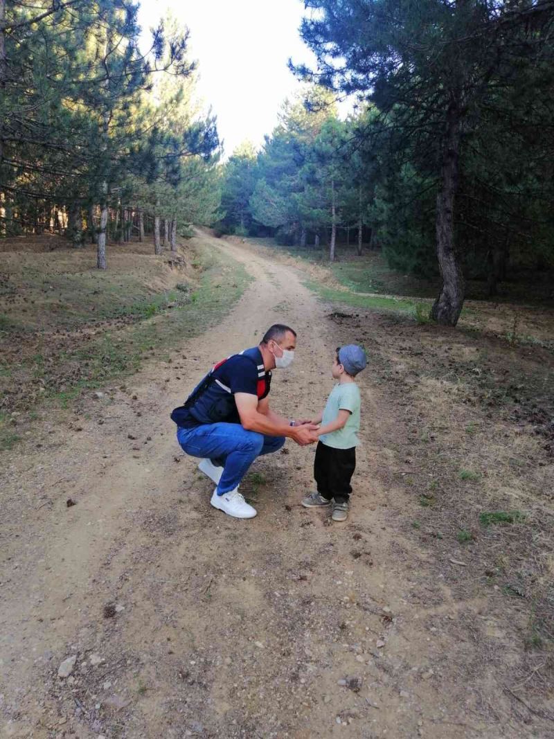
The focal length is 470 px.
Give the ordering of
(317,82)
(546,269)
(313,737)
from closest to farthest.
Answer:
1. (313,737)
2. (317,82)
3. (546,269)

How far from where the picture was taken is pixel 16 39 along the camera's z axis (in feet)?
28.0

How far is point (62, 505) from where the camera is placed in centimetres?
398

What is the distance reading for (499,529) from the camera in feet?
12.3

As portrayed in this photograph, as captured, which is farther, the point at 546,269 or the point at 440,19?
the point at 546,269

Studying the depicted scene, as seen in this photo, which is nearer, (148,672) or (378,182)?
(148,672)

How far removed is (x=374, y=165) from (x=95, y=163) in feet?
23.0

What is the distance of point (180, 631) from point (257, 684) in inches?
21.8

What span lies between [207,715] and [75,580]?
133 centimetres

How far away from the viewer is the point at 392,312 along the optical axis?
15.0 m

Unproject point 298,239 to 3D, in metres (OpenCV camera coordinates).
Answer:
(2.19, -13.52, 49.25)

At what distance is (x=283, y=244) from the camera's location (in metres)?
49.9

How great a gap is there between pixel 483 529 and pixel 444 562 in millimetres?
584

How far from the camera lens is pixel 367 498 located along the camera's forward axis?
4.22 m

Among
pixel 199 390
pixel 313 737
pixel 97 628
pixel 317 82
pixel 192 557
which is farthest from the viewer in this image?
pixel 317 82

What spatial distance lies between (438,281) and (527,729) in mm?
24835

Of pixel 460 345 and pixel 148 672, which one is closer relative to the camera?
pixel 148 672

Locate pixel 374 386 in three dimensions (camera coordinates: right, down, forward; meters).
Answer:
(1.55, 0.27, 7.51)

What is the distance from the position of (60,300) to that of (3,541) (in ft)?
37.7

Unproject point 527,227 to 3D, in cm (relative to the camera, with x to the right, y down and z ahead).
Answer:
(782, -443, 1482)

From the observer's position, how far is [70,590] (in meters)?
3.03

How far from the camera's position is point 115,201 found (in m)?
10.1

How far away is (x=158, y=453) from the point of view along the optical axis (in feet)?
16.3
